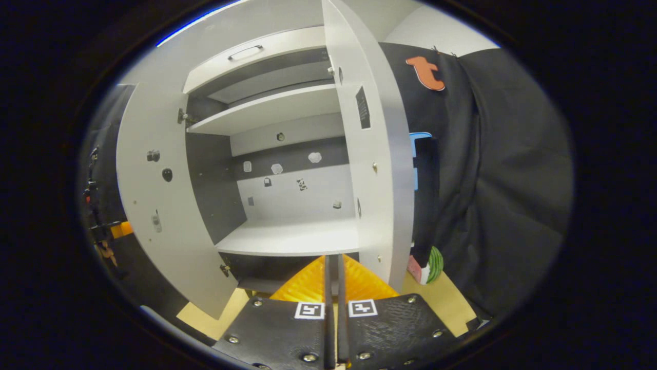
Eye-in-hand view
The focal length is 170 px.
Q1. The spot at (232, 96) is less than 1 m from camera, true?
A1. Yes.

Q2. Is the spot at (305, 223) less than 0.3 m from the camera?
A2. No.

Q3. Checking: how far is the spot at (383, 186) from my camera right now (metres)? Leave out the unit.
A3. 0.109

